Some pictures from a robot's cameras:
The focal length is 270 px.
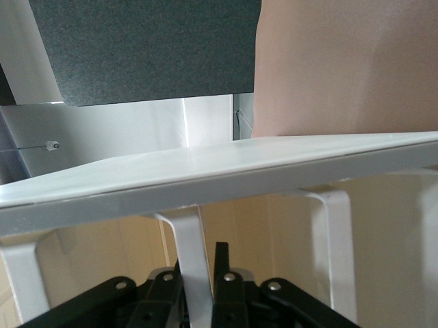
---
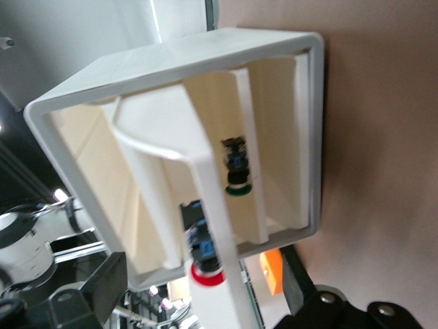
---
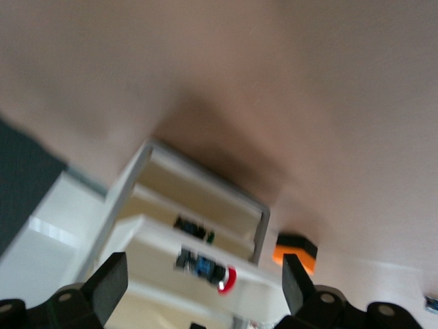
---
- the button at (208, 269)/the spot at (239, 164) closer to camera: The button at (208, 269)
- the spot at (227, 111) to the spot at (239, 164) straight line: 5 in
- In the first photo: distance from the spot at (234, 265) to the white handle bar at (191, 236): 7 in
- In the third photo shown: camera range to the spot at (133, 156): 22 in
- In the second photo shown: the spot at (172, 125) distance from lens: 7 in
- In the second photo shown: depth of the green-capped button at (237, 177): 15 in
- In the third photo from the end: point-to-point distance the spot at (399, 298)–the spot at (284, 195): 5 in
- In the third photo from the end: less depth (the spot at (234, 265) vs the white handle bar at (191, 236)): The white handle bar at (191, 236)
